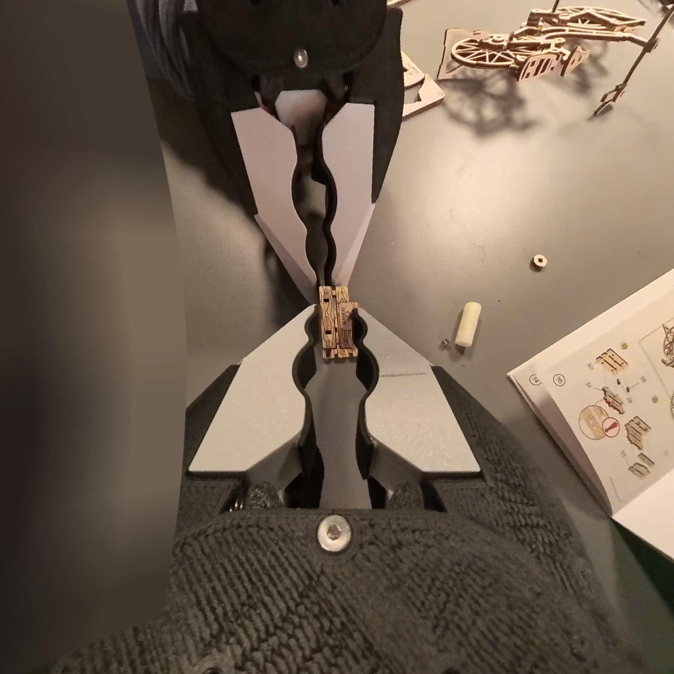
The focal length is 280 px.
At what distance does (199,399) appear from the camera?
8.3 cm

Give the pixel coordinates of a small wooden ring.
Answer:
(539, 261)

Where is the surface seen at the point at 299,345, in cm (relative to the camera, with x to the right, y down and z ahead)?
(-1.4, 0.3, 10.5)

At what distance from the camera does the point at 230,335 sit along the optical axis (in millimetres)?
175

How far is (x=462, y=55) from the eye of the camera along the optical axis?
0.745 feet

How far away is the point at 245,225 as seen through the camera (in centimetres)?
19.7

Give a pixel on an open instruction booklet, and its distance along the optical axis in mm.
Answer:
(601, 419), 150 mm

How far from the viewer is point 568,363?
0.501 feet

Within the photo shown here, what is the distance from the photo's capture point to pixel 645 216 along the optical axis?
8.22 inches

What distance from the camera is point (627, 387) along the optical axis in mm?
154

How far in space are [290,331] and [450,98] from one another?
25.8cm

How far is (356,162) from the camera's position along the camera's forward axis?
0.135m

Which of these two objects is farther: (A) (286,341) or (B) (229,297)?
(B) (229,297)

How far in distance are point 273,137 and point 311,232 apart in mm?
74

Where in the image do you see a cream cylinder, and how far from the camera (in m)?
(468,323), 0.173 m

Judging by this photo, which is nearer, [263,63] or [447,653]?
[447,653]

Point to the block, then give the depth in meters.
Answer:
[335,321], 0.154 meters

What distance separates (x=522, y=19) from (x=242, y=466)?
432 millimetres

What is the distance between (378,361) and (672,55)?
426mm

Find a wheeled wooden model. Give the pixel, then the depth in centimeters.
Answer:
[510, 47], 22.1 centimeters

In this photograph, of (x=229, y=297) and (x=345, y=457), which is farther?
(x=229, y=297)

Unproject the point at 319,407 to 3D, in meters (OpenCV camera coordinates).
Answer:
(-0.010, 0.041, 0.165)
